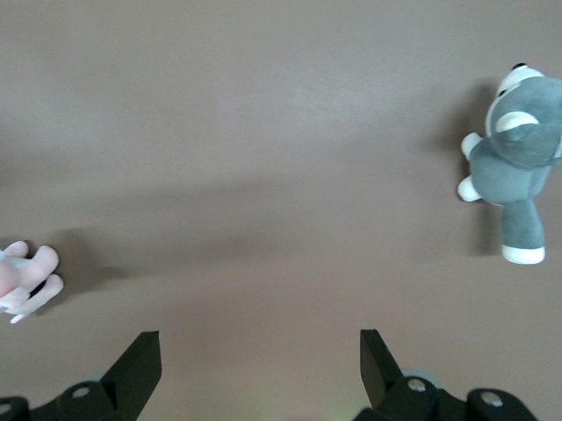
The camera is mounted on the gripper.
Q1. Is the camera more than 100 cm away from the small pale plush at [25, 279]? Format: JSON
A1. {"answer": false}

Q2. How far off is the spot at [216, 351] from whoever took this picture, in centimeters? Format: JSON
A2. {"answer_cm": 63.8}

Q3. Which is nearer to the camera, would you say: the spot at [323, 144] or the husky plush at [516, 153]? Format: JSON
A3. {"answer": "husky plush at [516, 153]"}

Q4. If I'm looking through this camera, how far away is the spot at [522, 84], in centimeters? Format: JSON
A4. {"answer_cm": 42.4}

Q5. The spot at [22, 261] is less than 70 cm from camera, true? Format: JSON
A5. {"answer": true}

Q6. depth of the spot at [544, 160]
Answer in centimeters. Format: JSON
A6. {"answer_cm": 43.2}

